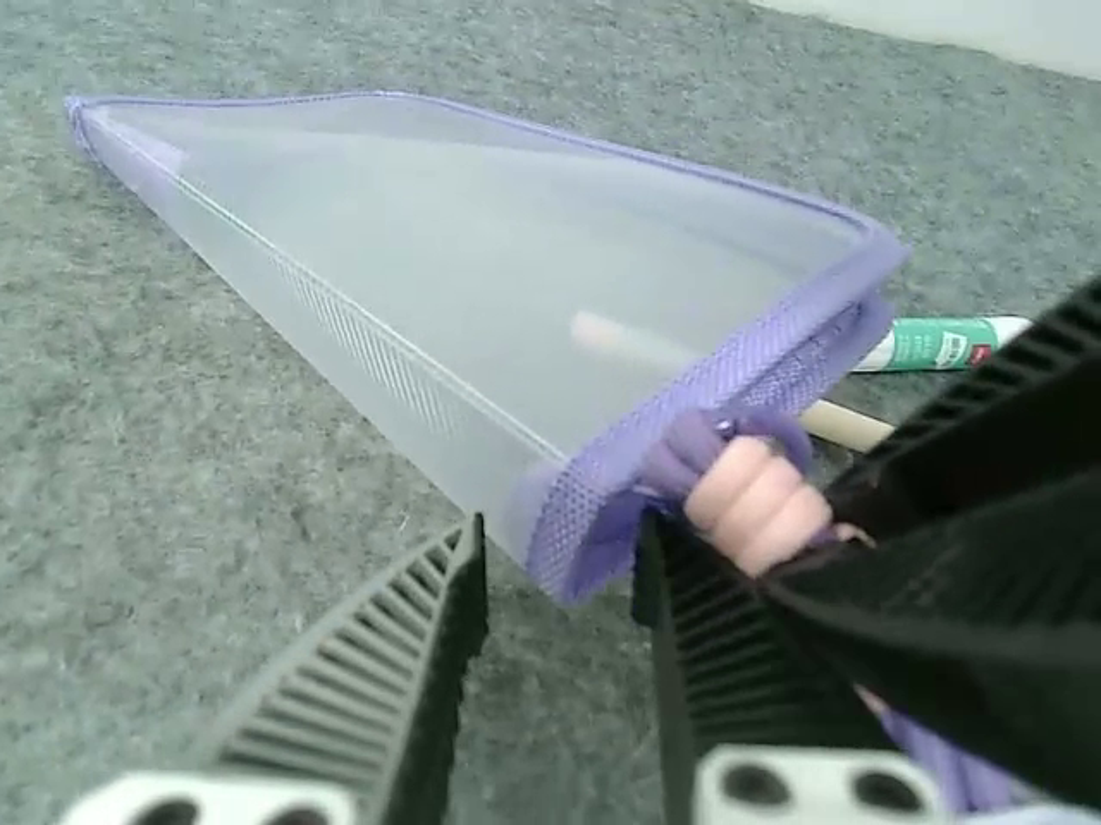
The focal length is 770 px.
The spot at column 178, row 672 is 0.0 cm above the floor.
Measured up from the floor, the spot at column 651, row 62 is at 0.0 cm.
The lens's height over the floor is 20.2 cm.
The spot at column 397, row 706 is 11.2 cm above the floor.
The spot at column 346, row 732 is 11.4 cm above the floor.
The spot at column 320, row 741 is 11.4 cm above the floor.
